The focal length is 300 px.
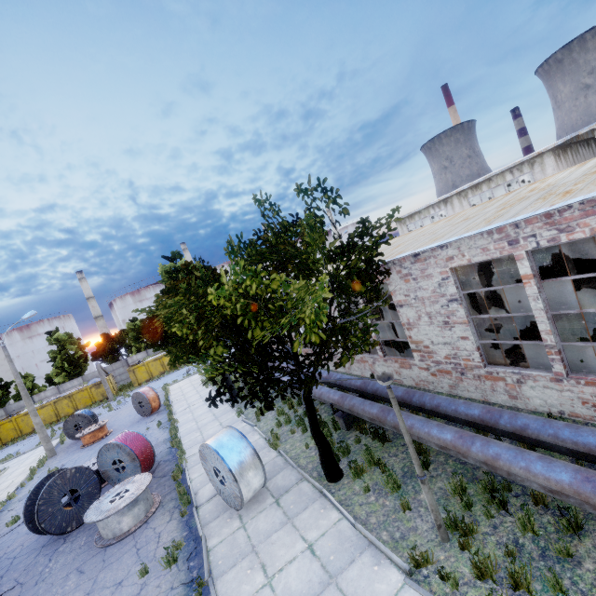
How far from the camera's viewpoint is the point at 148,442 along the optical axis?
12695 millimetres

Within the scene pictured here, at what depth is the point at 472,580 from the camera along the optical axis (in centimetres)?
480

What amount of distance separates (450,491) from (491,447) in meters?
1.73

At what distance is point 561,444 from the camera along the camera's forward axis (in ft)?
17.6

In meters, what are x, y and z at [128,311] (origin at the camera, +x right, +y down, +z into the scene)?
(-41.31, 3.28, 72.44)

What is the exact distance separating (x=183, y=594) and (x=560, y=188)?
1303 cm

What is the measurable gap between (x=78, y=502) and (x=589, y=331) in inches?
672

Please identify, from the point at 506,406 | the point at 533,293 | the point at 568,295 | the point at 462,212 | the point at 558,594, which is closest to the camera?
the point at 558,594

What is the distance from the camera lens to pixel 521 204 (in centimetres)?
802

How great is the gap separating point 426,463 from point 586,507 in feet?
11.1

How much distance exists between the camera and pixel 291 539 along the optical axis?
6848 millimetres

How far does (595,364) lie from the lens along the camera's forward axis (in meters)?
7.38

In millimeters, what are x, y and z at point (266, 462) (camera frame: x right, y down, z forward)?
(-1084, 5710, 10352)

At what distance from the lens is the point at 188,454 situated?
42.9 feet

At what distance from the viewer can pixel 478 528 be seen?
5.56 m

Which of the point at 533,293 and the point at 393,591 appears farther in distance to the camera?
the point at 533,293

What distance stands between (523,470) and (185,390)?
25.6m

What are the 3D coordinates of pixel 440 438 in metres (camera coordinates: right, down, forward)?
(3.11, 3.07, 6.53)

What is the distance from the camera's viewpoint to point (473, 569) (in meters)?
4.73

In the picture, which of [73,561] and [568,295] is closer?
[73,561]

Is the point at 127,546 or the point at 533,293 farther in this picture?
the point at 127,546

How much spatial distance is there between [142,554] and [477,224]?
13029 millimetres

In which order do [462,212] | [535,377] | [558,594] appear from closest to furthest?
[558,594] → [535,377] → [462,212]
